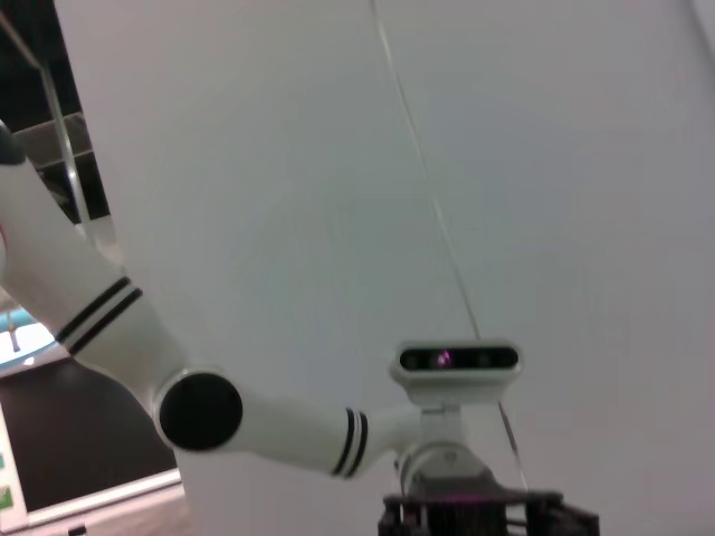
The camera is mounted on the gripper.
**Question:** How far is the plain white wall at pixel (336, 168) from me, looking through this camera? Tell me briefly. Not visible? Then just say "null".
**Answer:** It's 92.7 cm away.

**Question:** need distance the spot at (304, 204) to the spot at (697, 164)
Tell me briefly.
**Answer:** ~53.3 cm

